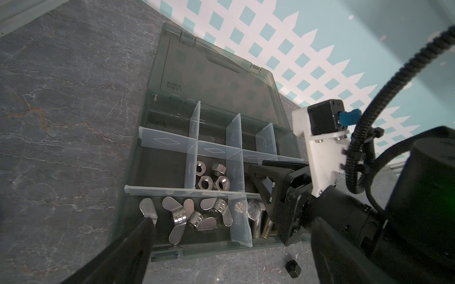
**If the aim is to nudge the lid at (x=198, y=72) so it ends up further from the black nut at (x=293, y=267), should the gripper contact the lid on its right or left side from the camera's perspective?**
Right

**Working left-to-right across the frame, which of the black nut at (x=293, y=267) and the lid gets handled last, the lid or the black nut at (x=293, y=267)?**
The black nut

